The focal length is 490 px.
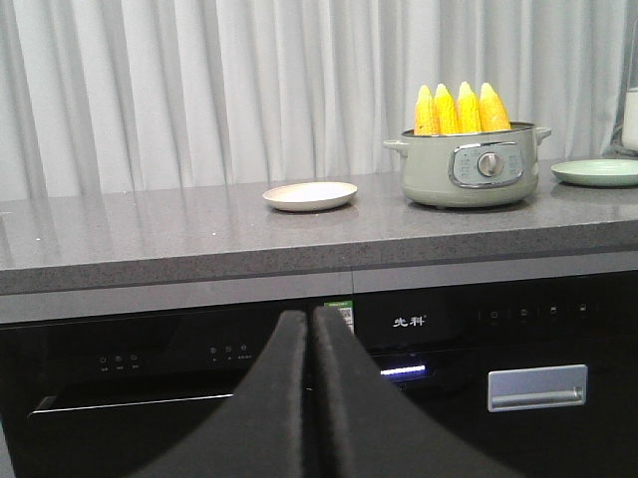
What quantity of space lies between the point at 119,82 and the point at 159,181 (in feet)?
0.919

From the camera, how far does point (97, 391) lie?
2.625ft

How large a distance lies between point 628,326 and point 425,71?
0.768m

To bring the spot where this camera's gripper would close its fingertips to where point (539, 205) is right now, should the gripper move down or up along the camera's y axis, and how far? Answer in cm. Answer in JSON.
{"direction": "up", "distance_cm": 4.9}

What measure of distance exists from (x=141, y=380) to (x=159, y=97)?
78.3 centimetres

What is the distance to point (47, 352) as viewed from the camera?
78.2cm

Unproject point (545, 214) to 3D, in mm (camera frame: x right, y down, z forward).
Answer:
(391, -3, 802)

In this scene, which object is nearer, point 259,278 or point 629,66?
point 259,278

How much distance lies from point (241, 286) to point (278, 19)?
776mm

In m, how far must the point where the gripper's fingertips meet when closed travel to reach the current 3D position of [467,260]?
0.684

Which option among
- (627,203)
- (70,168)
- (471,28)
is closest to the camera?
(627,203)

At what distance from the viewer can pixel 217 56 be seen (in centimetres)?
130.2

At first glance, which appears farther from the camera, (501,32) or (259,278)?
(501,32)

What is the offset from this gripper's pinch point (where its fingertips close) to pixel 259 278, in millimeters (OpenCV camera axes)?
(-70, 66, 641)

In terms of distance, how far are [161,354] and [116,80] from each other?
0.826m

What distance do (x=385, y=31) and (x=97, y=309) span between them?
0.955 meters

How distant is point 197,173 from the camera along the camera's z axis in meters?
1.360

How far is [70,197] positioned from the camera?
137.0 cm

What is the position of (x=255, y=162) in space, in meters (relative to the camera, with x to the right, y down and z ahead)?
(-0.134, -0.148, 1.355)

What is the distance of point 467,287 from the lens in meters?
0.773

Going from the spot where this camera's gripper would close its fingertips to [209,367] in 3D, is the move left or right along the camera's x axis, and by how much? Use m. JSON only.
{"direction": "left", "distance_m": 0.153}

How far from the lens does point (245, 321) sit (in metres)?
0.781

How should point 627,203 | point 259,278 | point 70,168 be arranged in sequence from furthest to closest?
point 70,168
point 627,203
point 259,278

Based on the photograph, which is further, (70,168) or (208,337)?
(70,168)

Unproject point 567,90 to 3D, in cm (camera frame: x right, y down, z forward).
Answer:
(69.4, -33.4, 130.7)

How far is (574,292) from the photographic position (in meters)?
0.778

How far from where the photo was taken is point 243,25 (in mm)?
1260
